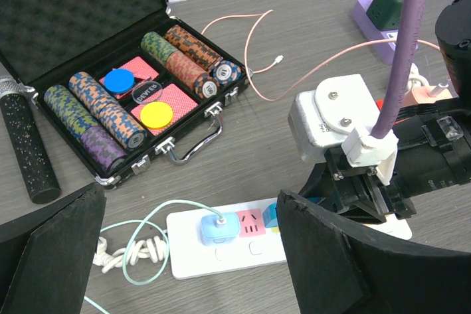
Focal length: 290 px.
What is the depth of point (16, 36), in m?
0.42
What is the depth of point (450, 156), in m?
0.19
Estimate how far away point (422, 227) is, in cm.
38.6
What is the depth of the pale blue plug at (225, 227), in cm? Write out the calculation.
True span ≈ 4.3 cm
Edge pixels: (201, 231), (239, 226)
Span in pixels = √((239 − 201)² + (231 − 226)²) = 38 px
Depth = focal length × true span ÷ span in pixels = 290 × 4.3 ÷ 38 = 32.8 cm
